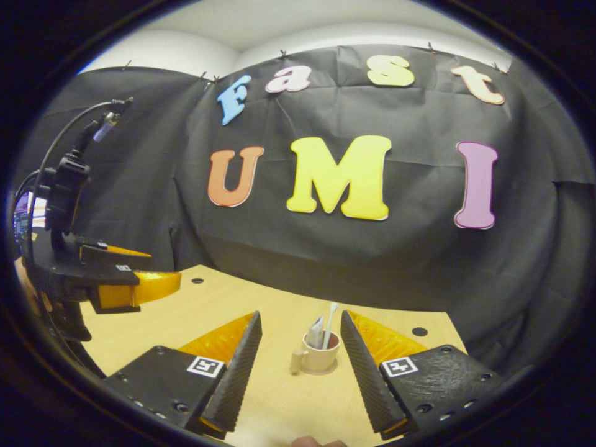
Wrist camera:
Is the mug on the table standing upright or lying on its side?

The mug is standing upright.

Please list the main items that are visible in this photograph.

Grippers, a mug, a table, a black cloth and colourful letters

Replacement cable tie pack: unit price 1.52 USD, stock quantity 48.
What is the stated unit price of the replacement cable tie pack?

1.52 USD

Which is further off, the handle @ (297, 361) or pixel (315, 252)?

pixel (315, 252)

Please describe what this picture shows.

A fisheye view shows black and orange gripper jaws above a light wooden table holding a small mug, with a second gripper at the left and colourful letters on a black cloth behind.

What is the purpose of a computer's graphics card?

A graphics card processes and renders images for display on a screen.

